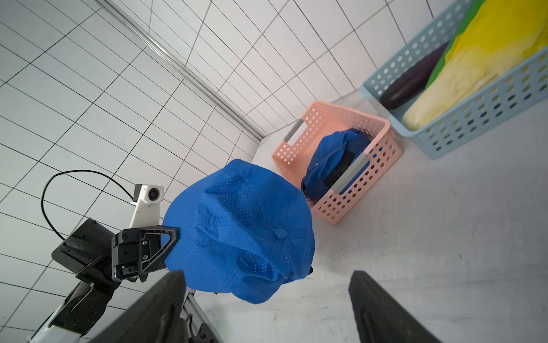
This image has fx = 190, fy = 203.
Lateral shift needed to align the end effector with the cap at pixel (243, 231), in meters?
left by 0.026

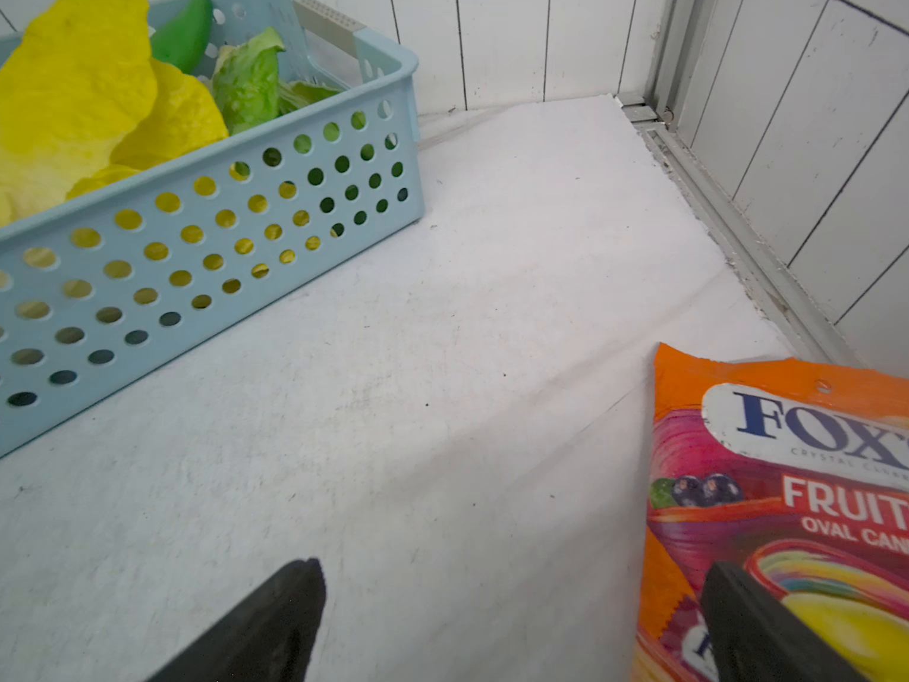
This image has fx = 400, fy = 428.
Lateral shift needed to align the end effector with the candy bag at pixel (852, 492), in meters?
right by 0.119

